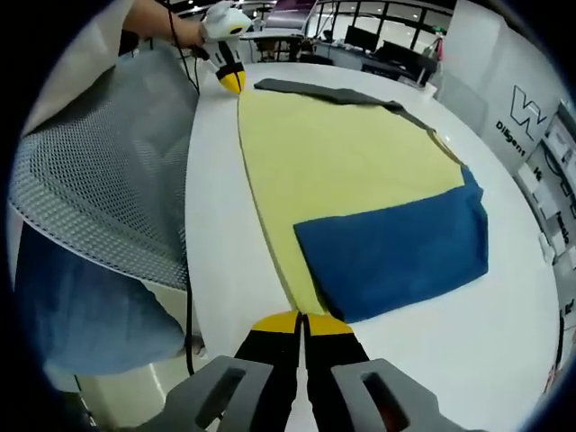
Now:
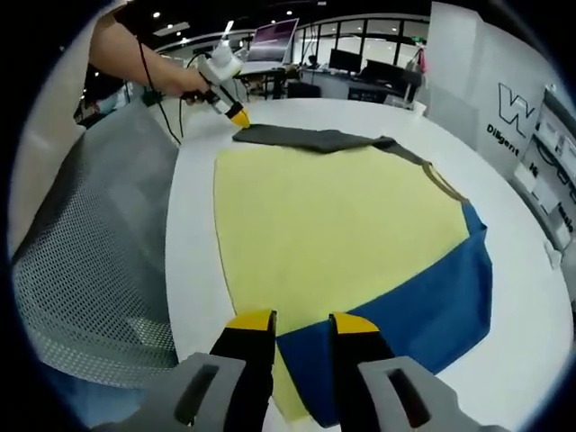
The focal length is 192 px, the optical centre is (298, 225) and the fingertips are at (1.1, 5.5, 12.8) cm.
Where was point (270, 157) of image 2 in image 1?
[289, 102]
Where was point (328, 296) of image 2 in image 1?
[337, 203]
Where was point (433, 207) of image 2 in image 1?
[433, 160]
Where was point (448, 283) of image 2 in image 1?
[444, 217]
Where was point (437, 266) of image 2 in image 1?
[434, 200]
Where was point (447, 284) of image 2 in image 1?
[443, 217]
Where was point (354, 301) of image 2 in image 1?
[358, 208]
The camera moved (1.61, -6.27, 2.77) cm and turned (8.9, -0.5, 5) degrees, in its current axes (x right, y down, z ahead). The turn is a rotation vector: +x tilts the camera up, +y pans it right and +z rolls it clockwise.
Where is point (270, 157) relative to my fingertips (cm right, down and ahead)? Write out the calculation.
Match in image 1: (289, 102)
Lens distortion: too large to triangulate
Depth by eye ≈ 30.5 cm
Right of the camera ≈ -4.8 cm
Down from the camera ≈ -11.5 cm
From the fingertips = (right, down, depth) - fingertips = (-4.8, -11.5, 30.5) - (1.1, 5.5, 12.8) = (-5.9, -17.0, 17.7) cm
Is that point where the fingertips would close? no
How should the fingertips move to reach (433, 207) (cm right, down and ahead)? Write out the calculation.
Match in image 1: (433, 160)
Lens distortion: too large to triangulate
Depth by eye ≈ 24.9 cm
Right of the camera ≈ 21.3 cm
Down from the camera ≈ -2.8 cm
From the fingertips = (right, down, depth) - fingertips = (21.3, -2.8, 24.9) - (1.1, 5.5, 12.8) = (20.2, -8.3, 12.1) cm
Is that point where the fingertips would close? no
